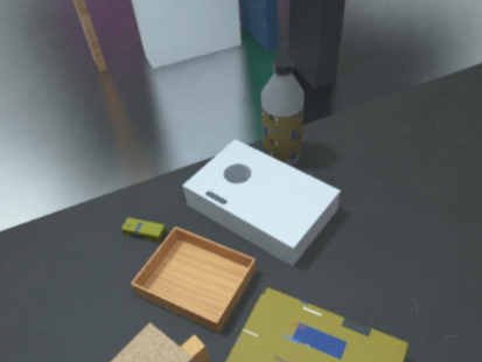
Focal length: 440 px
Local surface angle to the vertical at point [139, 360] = 90°
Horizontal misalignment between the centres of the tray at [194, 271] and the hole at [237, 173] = 181 millimeters
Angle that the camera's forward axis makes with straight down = 44°
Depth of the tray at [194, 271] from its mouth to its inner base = 29 millimeters
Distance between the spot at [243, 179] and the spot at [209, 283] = 202 millimeters
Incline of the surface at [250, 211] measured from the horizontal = 0°
